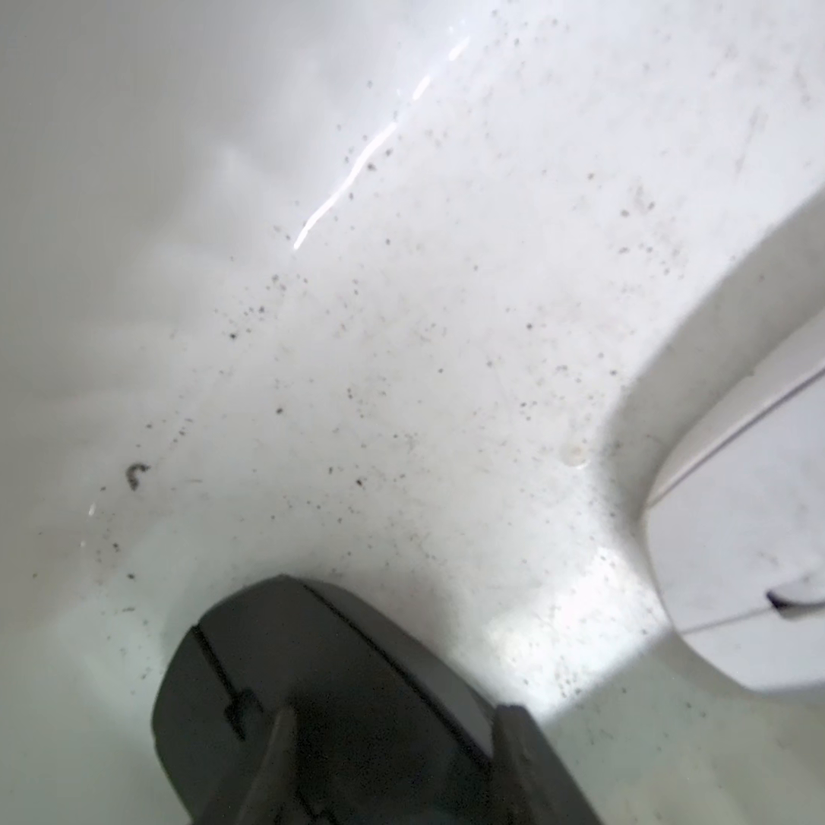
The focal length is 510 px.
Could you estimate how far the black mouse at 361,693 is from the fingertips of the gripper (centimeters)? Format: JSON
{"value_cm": 1.0}

